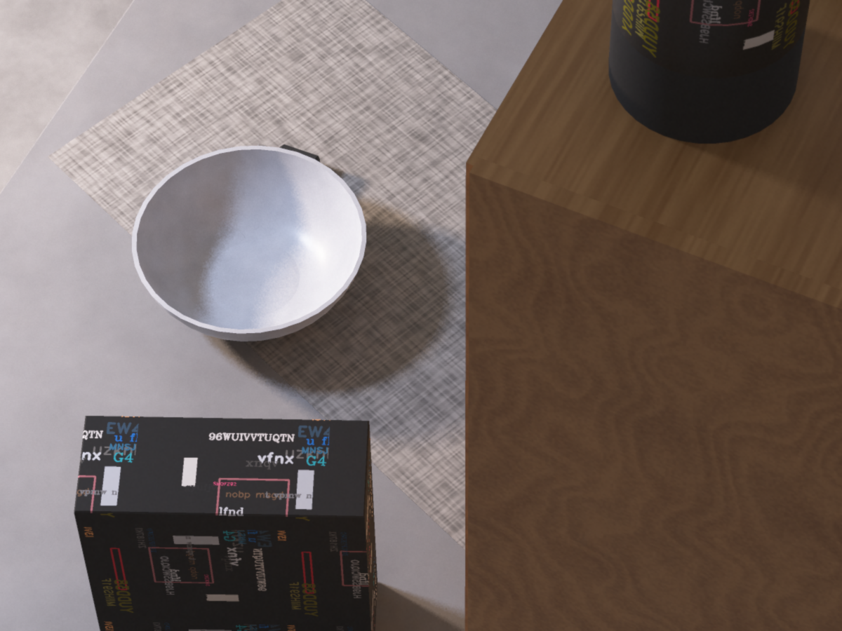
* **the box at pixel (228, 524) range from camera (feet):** 4.9
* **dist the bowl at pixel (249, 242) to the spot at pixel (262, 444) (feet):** 1.1
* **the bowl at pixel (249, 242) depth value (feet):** 5.9
